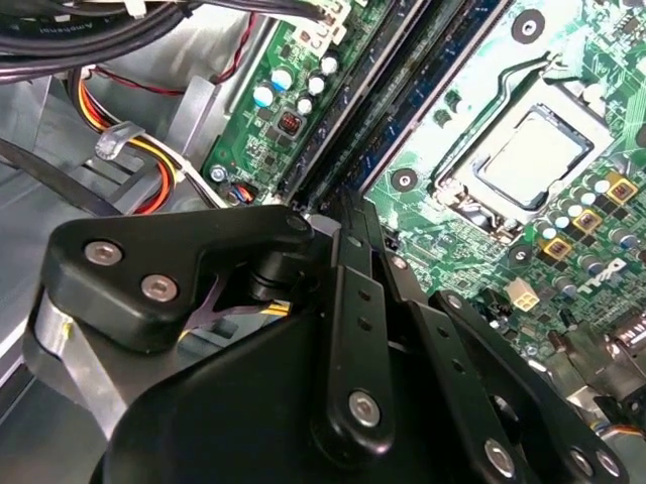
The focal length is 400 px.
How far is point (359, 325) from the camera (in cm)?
8.6
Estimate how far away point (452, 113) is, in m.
0.167
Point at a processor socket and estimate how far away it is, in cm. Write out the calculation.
Pixel: (543, 136)
Endpoints: (476, 225), (570, 94)
Apparent size = √((570 - 476)² + (225 - 94)²) = 161 px
Physical size ≈ 6.7 cm
Distance from the camera = focal length × physical size / apparent size = 400 × 6.7 / 161 = 16.6 cm
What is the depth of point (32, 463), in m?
0.153
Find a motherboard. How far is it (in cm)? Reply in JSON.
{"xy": [508, 192], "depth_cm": 17.9}
